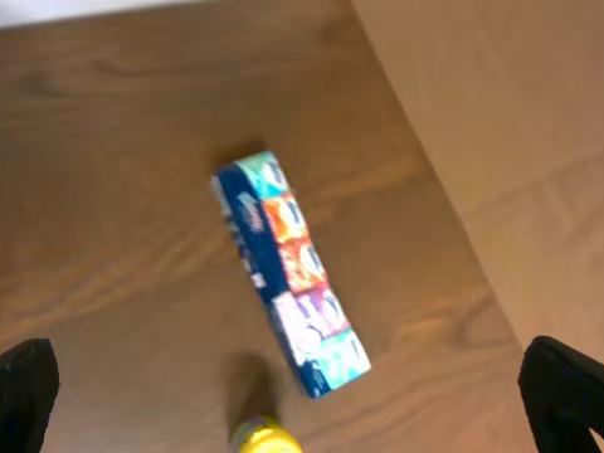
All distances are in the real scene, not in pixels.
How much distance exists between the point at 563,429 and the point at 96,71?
563 millimetres

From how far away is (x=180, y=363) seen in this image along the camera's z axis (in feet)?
1.439

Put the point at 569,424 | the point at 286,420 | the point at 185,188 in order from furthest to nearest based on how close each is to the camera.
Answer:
1. the point at 185,188
2. the point at 286,420
3. the point at 569,424

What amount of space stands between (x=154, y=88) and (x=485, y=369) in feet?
1.840

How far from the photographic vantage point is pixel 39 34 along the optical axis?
487 mm

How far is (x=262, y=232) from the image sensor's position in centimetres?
44.1

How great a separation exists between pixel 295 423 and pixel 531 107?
42.9cm

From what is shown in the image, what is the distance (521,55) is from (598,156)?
12.8cm

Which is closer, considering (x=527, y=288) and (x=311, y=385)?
(x=311, y=385)

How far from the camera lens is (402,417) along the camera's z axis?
492mm

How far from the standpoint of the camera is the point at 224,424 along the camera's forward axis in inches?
17.15

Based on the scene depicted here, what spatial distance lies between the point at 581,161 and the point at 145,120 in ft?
1.586

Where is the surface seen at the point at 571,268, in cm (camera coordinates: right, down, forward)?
(29.9, 4.7, 45.3)

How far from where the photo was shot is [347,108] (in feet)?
1.910

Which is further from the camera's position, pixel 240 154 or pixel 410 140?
pixel 410 140

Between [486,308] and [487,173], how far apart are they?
188 millimetres

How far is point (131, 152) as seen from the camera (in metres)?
0.481

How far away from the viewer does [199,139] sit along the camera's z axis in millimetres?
509

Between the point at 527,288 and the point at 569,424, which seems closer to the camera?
the point at 569,424

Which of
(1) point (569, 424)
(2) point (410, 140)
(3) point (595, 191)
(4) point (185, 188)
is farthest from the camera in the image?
(2) point (410, 140)

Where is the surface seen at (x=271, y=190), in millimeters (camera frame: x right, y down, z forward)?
(-35, -40, 459)

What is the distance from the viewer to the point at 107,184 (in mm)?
464

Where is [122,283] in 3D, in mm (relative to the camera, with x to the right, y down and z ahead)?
(-196, 63, 443)
